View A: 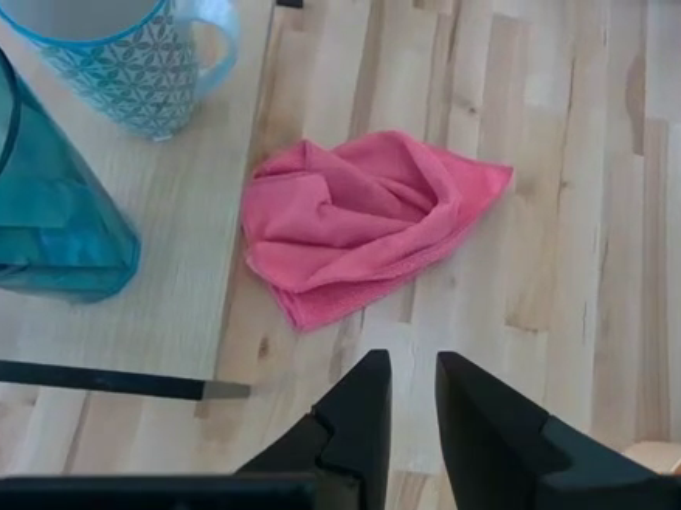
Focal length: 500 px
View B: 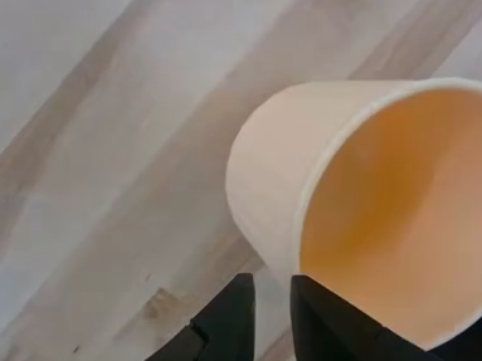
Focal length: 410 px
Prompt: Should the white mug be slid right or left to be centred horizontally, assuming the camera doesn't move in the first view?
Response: right

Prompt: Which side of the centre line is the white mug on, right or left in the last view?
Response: right

